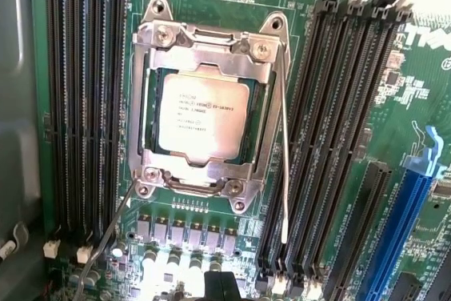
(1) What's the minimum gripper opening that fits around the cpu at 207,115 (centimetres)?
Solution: I'd put it at 4 cm.
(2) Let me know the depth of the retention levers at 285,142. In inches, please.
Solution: Somewhere near 6 in.
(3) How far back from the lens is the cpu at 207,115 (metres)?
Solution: About 0.16 m from the camera.
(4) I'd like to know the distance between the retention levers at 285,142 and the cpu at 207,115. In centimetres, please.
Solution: My estimate is 4 cm.
